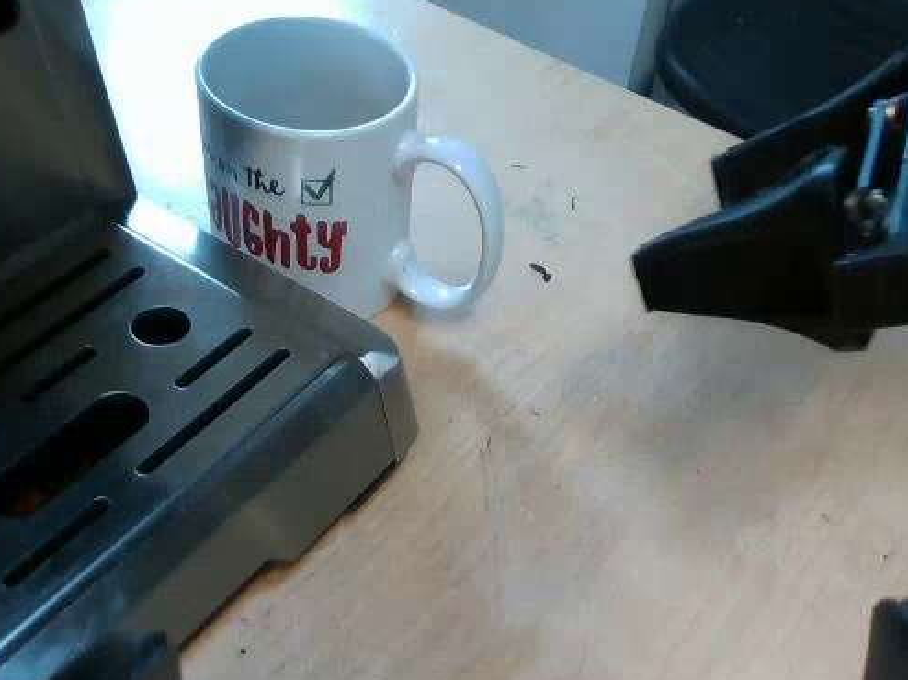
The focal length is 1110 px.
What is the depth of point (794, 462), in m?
0.438
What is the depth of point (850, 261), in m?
0.284
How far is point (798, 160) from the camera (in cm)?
37.4
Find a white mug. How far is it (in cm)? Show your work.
Location: (307, 157)
Edge pixels: (204, 169), (484, 163)
Span in pixels = sqrt((484 - 204)^2 + (169 - 163)^2) = 280 px
Real span ≈ 10.4 cm
Depth = focal length * real span / span in pixels = 1110 * 10.4 / 280 = 41.2 cm
